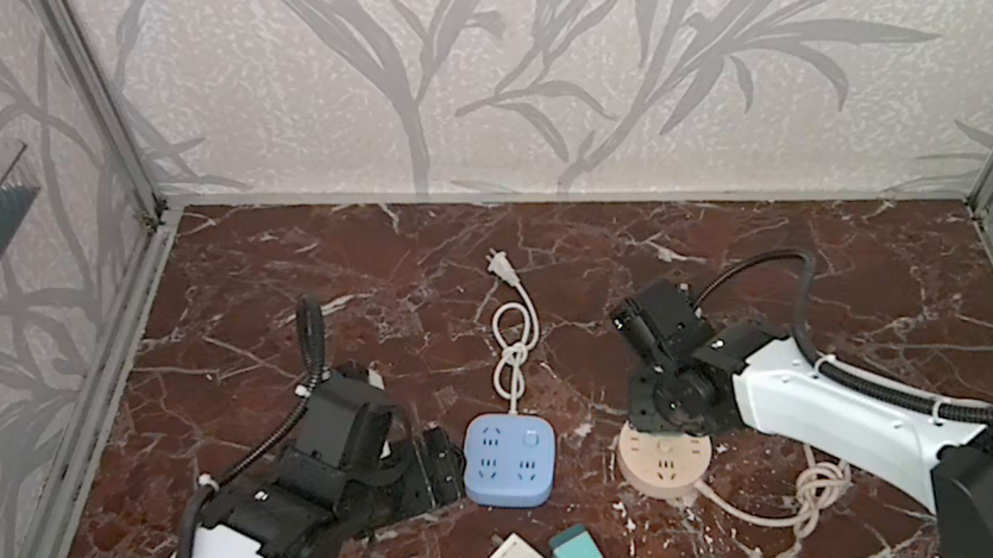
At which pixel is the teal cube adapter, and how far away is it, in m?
(579, 555), 0.893 m
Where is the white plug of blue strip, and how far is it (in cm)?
(498, 263), 114.4 cm
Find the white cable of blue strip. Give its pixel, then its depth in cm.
(514, 327), 110.2 cm
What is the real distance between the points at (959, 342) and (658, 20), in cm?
54.7
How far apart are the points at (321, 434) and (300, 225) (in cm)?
62.6
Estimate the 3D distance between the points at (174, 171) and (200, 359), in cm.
31.8
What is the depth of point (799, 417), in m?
0.625
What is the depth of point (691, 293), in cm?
87.0
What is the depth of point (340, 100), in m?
1.156
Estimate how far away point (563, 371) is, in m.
1.063
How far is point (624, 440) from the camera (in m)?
0.966
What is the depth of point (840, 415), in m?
0.588
